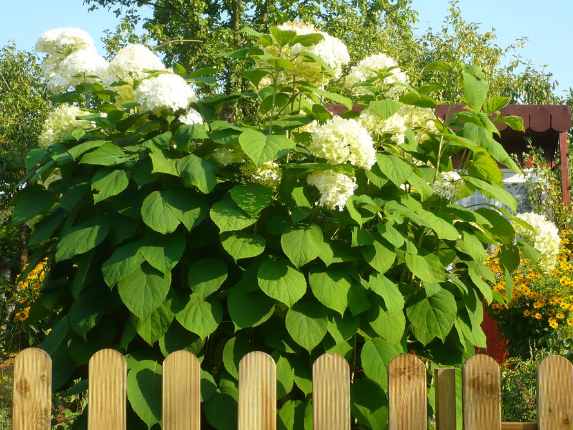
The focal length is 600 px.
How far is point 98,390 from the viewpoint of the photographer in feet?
5.32

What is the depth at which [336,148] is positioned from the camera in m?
1.98

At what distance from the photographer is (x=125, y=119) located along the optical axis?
2.23 meters

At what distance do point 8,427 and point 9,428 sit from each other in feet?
0.08

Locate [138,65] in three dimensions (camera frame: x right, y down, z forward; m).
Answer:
(-0.59, -0.60, 2.38)

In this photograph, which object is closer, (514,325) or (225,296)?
(225,296)

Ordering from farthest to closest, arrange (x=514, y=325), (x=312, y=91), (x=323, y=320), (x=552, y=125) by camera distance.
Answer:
(x=552, y=125)
(x=514, y=325)
(x=312, y=91)
(x=323, y=320)

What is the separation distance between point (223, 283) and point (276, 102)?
29.6 inches

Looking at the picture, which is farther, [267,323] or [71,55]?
[71,55]

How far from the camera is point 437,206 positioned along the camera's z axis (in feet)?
7.81

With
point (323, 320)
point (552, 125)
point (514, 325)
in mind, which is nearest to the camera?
point (323, 320)

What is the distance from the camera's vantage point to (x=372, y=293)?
2.00 meters

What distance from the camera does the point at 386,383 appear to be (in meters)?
1.87

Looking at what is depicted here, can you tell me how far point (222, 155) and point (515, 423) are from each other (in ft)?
4.08

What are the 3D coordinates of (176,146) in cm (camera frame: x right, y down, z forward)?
(-40, -25, 216)

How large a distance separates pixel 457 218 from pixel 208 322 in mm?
1005

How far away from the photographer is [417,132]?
2.49 meters

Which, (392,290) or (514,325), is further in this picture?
(514,325)

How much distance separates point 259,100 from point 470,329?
1.42 metres

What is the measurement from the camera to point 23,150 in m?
11.4

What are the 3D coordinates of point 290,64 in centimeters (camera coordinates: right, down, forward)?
(1, -53, 209)

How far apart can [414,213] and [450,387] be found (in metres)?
0.57

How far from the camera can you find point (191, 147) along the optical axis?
2.24 m
